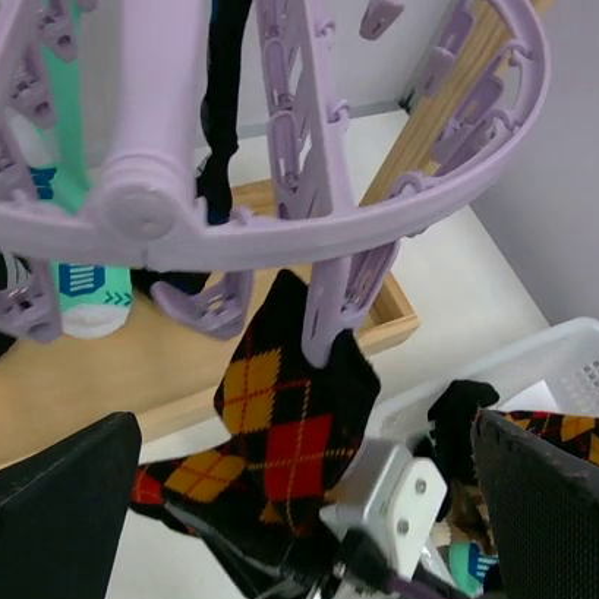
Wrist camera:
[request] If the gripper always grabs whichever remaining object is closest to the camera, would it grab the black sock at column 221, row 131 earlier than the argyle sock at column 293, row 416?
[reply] no
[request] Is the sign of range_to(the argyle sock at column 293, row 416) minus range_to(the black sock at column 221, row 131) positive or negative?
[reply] negative
